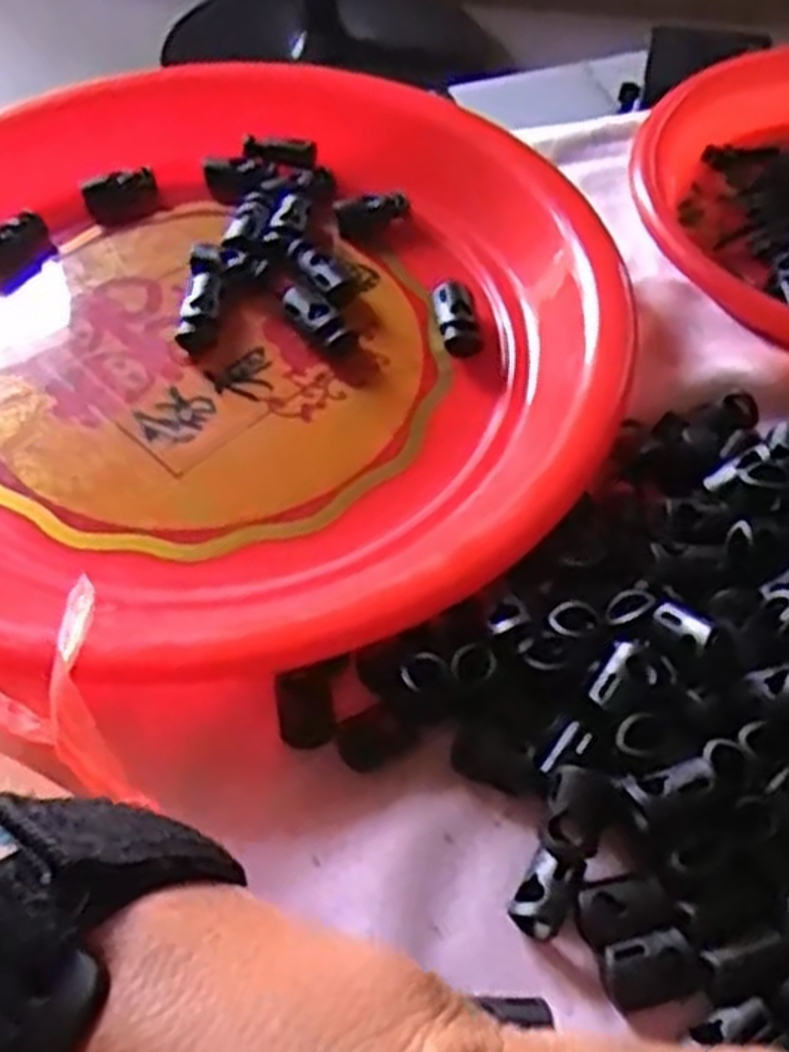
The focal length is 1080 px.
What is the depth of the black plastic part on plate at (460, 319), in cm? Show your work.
Opposite edges: (447, 281), (465, 358)
Real size ≈ 2.6 cm
Size in the image = √((465 − 447)² + (358 − 281)²) = 79 px
Distance = focal length × real size / size in the image = 1080 × 2.6 / 79 = 35.5 cm
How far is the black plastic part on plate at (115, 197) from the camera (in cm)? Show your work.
Opposite edges: (87, 210), (157, 184)
Real size ≈ 2.8 cm
Size in the image = √((157 − 87)² + (210 − 184)²) = 75 px
Distance = focal length × real size / size in the image = 1080 × 2.8 / 75 = 40.3 cm
